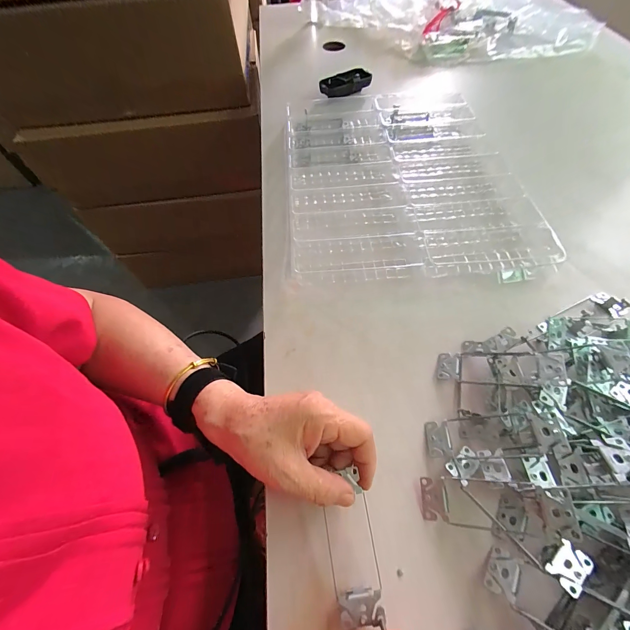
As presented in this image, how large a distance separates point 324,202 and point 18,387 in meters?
0.404

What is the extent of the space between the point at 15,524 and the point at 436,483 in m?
0.286

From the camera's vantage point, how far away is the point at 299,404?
23.7 cm

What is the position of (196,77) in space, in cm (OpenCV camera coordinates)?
(-28.3, -56.9, 70.7)

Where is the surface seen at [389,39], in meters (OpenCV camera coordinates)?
(0.185, -0.682, 0.729)

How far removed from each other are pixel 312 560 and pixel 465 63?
0.953m

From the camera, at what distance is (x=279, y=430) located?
0.749ft

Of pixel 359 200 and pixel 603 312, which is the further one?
pixel 359 200

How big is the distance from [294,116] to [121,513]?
0.631 m

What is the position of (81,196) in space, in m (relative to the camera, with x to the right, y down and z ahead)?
(-0.750, -0.382, 0.948)

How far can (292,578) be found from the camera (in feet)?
0.798

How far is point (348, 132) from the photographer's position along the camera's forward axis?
536 millimetres

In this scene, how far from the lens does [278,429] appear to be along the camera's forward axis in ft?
0.750

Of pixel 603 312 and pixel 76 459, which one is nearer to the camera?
pixel 76 459

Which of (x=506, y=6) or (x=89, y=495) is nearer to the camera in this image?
(x=89, y=495)

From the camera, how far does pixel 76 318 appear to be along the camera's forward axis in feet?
0.853

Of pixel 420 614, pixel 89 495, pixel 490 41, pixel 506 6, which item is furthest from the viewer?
pixel 506 6

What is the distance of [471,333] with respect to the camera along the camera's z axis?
13.45 inches

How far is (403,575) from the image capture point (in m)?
0.238

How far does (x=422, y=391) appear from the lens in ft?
1.026

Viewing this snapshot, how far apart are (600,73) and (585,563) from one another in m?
0.998

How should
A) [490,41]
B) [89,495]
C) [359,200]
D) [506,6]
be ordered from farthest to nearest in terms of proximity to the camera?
1. [506,6]
2. [490,41]
3. [359,200]
4. [89,495]

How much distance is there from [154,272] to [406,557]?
1.268 m
